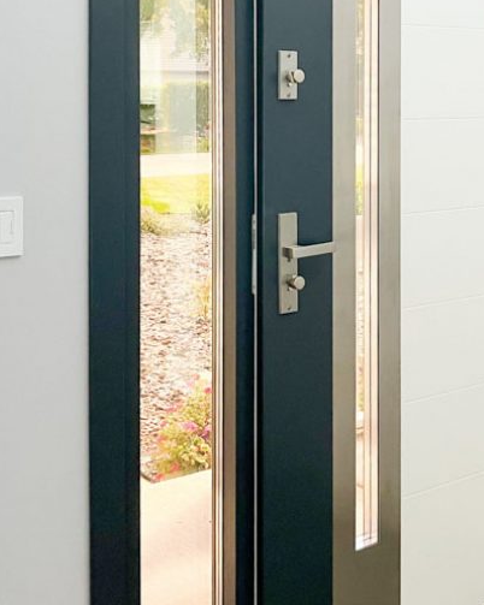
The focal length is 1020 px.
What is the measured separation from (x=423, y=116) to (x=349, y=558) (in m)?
1.08

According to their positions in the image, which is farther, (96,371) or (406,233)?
(406,233)

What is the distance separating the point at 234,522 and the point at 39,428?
21.5 inches

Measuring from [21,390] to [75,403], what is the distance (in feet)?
0.39

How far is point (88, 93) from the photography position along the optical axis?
200 cm

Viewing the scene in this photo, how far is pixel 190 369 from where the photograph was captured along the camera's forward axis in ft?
7.54

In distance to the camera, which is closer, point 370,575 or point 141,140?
point 141,140

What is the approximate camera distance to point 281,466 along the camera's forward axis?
7.68 ft

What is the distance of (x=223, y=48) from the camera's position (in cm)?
221

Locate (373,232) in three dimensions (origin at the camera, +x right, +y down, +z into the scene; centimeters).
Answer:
(32, -17, 243)

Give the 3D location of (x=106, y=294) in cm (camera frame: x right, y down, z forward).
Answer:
(-27, -2, 208)

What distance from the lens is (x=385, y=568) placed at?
2.55 m

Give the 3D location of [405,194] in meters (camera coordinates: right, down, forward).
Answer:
(0.40, -0.26, 2.47)

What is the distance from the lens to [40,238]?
1995 mm

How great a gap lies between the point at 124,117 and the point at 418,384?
1024 mm

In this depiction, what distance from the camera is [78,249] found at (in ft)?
6.71

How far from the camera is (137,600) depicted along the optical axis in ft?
7.30

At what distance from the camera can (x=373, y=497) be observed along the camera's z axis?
2.53 metres

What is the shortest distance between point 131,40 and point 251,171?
0.39 metres

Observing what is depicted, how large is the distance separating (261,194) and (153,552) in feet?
2.70
